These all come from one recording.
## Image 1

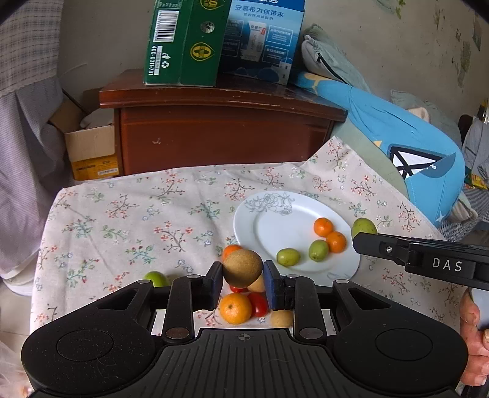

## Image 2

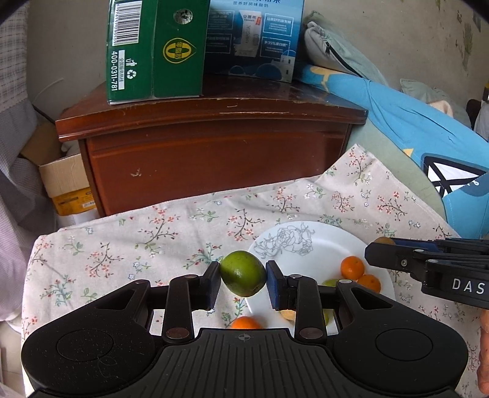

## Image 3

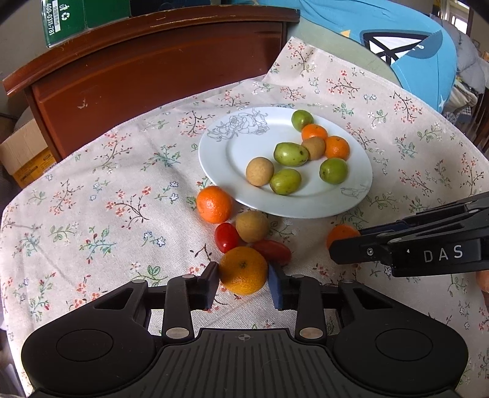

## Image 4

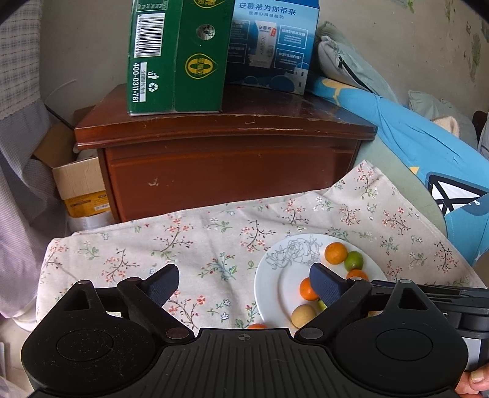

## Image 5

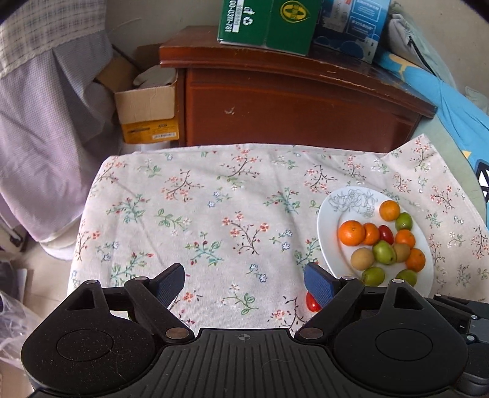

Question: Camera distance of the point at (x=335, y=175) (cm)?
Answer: 34.5 cm

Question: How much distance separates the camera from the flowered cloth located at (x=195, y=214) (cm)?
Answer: 27.5 cm

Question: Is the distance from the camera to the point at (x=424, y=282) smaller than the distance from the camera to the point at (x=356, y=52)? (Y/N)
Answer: Y

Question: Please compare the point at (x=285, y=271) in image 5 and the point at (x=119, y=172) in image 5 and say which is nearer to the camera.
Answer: the point at (x=285, y=271) in image 5

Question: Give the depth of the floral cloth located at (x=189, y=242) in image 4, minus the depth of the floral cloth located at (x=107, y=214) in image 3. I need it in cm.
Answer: 11.4 cm

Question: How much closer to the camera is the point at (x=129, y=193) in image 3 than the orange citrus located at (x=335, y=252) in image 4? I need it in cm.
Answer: 7.9 cm

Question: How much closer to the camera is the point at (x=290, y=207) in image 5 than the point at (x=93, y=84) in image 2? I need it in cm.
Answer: 17.1 cm

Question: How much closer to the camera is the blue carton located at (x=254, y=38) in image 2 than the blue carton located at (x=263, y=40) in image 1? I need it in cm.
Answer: 7.7 cm

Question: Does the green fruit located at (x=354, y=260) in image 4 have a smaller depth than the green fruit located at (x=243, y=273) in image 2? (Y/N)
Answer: N

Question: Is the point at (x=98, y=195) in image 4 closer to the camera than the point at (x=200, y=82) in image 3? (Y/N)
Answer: N

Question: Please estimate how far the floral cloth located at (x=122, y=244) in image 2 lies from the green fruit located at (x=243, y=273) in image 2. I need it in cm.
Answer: 21.7 cm

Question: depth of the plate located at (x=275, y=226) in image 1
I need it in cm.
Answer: 35.7 cm

